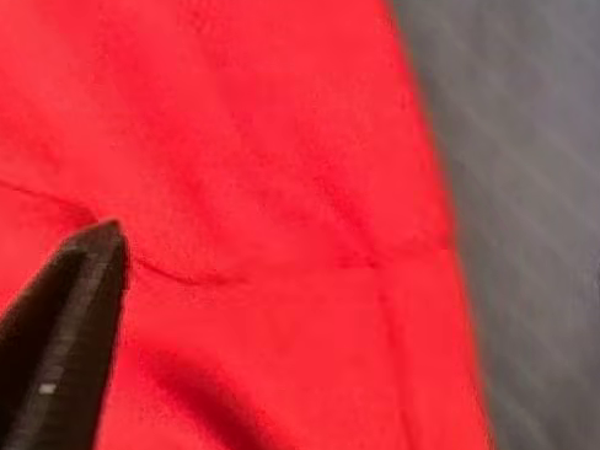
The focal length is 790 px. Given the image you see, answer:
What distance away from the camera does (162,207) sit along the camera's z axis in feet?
0.550

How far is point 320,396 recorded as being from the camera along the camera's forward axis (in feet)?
0.544

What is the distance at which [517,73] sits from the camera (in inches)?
5.96

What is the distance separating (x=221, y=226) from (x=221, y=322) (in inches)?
0.82

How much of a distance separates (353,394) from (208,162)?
0.187 ft

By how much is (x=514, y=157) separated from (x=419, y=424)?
0.057 metres

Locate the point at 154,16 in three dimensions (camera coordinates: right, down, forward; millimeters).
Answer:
(-30, -42, 165)

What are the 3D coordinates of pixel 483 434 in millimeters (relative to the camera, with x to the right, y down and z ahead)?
(38, 44, 162)

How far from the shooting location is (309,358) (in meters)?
0.167

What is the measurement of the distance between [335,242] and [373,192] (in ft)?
0.045

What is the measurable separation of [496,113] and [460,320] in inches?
1.62

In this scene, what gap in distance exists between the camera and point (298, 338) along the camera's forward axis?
0.550ft

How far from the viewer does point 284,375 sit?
16.7 centimetres

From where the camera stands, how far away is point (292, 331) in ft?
0.551

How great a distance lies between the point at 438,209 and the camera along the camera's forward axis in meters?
0.159

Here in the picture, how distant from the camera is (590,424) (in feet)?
0.510

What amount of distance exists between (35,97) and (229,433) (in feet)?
0.273

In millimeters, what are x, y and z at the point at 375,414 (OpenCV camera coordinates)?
(16, 40, 164)
